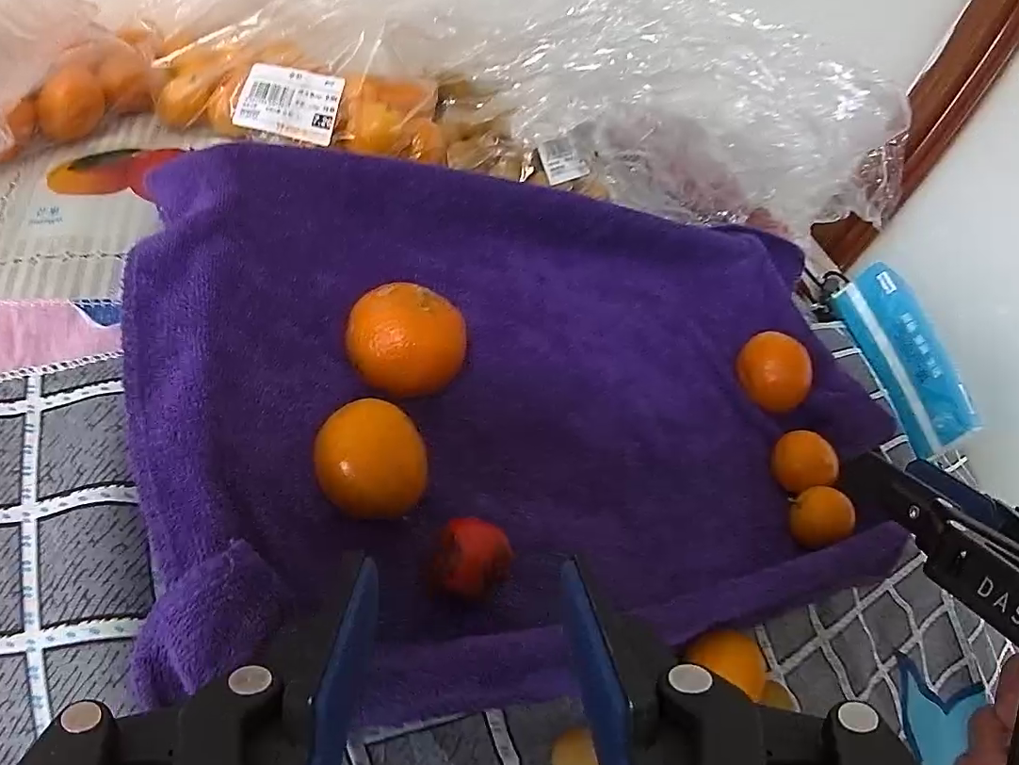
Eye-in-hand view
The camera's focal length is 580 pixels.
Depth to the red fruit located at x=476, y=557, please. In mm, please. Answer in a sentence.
The camera is 161mm from the red fruit located at x=476, y=557.

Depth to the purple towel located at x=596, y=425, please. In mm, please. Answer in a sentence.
The camera is 231mm from the purple towel located at x=596, y=425.

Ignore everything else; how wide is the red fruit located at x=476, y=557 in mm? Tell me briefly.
Maybe 22mm.

